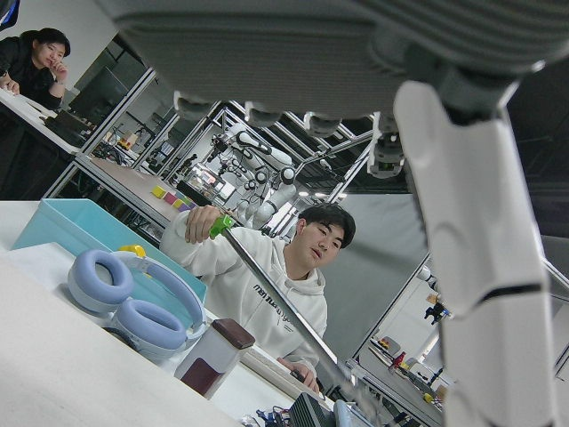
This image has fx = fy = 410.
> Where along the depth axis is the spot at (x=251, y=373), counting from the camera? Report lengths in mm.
around 965mm
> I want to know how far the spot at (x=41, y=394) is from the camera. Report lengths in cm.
around 26.7cm
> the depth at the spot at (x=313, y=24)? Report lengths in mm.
around 76mm
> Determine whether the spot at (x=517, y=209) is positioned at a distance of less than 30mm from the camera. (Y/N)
N
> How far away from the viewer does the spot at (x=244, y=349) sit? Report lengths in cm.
around 62.4cm
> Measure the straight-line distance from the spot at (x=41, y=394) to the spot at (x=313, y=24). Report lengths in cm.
around 29.5cm
